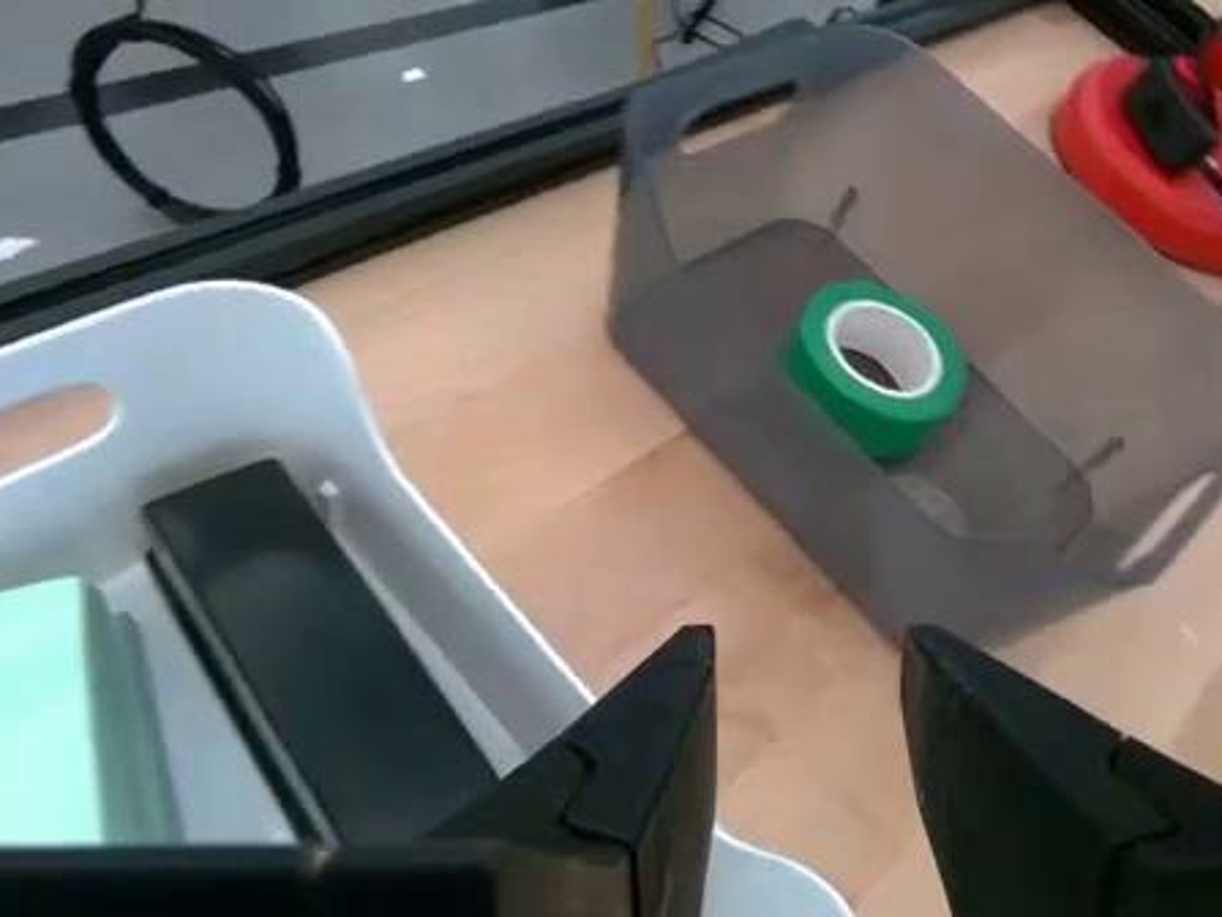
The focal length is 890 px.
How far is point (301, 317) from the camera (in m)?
0.187
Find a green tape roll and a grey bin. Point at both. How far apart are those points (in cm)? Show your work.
Green tape roll: at (876, 369), depth ≈ 32.3 cm
Grey bin: at (1125, 301), depth ≈ 30.8 cm
Offset across the image ≈ 8.8 cm
Depth offset = 32.3 − 30.8 = 1.5 cm
Distance = √(offset across the image² + depth offset²) = √(8.8² + 1.5²) = 8.9 cm
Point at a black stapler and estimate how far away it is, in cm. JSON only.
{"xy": [295, 639], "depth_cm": 17.9}
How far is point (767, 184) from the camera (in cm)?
34.4
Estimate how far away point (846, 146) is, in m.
0.347
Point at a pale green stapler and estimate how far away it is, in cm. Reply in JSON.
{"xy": [9, 724], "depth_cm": 15.9}
